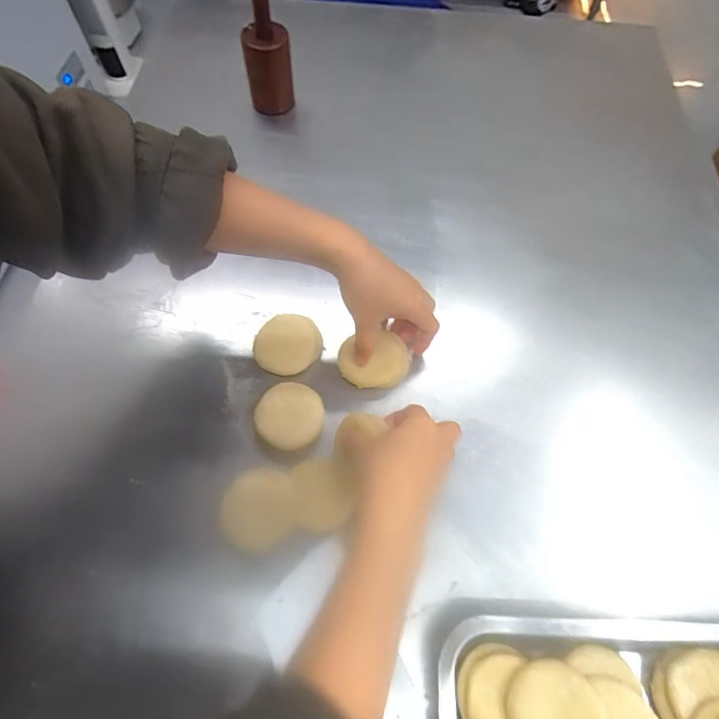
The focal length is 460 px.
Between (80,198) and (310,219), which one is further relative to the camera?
(310,219)

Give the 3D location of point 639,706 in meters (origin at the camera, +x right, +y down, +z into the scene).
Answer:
(0.197, 0.245, 0.322)

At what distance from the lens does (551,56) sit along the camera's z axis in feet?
2.46

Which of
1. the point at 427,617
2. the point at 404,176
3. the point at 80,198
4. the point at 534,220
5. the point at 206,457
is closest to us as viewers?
the point at 80,198

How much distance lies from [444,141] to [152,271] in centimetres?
46.0

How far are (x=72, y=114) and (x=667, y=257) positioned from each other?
0.59 meters

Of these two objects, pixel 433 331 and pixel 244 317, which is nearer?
pixel 433 331

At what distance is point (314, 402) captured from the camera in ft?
1.41

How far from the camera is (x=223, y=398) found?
0.45 meters

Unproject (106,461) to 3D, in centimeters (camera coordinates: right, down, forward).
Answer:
(-23.6, 9.5, 42.6)

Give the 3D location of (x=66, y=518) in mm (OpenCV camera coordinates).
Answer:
(-256, 139, 400)

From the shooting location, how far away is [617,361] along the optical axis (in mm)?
505

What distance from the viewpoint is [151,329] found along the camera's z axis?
1.571 ft

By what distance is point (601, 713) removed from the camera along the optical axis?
12.39 inches

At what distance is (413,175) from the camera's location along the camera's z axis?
623 mm

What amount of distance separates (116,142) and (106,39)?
1.66 metres

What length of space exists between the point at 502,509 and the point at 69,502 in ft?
1.27

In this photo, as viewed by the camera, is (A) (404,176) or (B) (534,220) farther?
(A) (404,176)

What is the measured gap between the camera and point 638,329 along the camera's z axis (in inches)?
20.04

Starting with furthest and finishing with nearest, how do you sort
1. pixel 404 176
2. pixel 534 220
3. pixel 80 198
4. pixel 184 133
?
pixel 404 176
pixel 534 220
pixel 184 133
pixel 80 198

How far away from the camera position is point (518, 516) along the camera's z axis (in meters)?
0.41

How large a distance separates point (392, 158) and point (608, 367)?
0.40 meters

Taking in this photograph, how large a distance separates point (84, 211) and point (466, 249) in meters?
0.40
